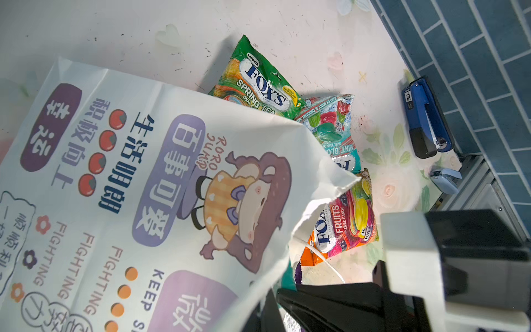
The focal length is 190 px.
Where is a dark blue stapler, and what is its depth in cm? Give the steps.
Position in the image: (425, 117)
Edge pixels: (413, 81), (436, 153)
Size in the image = √((436 − 413)² + (153 − 81)²) = 76 px
True size ≈ 15.1 cm
Distance from the camera = focal length × true size ÷ size in the image = 190 × 15.1 ÷ 76 = 37.8 cm
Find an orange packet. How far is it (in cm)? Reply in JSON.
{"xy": [344, 221], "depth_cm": 30.7}
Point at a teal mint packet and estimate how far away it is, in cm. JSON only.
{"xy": [330, 126], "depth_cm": 30.8}
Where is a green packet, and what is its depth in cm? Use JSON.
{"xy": [259, 83], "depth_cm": 27.8}
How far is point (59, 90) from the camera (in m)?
0.153
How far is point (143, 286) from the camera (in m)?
0.125
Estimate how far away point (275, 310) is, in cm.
7.2
